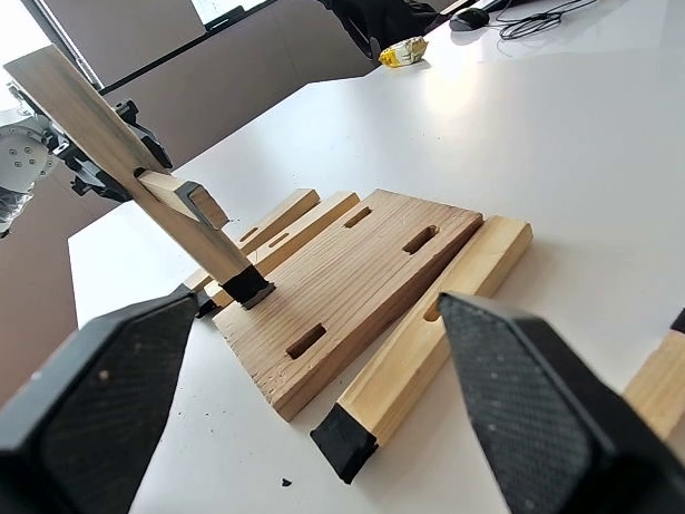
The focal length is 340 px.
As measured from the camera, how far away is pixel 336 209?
0.389m

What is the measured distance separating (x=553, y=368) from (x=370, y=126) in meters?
0.582

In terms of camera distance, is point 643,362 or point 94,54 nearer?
point 643,362

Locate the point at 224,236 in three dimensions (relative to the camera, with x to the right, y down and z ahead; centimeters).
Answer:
(-10.2, -1.7, 28.9)

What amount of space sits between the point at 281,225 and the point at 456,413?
30.1 cm

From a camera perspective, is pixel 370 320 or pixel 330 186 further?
pixel 330 186

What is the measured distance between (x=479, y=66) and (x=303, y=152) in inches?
13.08

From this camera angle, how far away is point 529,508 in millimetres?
62

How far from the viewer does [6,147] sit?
0.991 ft

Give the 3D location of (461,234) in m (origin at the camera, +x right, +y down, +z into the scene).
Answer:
(0.097, -0.018, 0.282)

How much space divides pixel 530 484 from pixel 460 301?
4.2 cm

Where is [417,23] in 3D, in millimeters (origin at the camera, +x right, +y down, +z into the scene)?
(218, -682, 1057)

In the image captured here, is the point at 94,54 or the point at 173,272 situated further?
the point at 94,54

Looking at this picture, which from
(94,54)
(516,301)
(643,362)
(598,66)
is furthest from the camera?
(94,54)

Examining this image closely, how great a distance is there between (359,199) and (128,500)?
0.361 meters

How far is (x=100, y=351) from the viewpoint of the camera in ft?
0.199

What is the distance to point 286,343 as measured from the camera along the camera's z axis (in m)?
0.258

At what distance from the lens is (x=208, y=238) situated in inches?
11.11

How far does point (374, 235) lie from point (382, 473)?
196 mm

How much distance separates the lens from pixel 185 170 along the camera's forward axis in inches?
31.37

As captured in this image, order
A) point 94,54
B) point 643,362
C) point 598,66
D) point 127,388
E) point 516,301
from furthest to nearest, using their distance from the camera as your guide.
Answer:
point 94,54, point 598,66, point 516,301, point 643,362, point 127,388

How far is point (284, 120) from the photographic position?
31.37 inches

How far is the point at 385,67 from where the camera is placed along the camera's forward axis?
814 millimetres
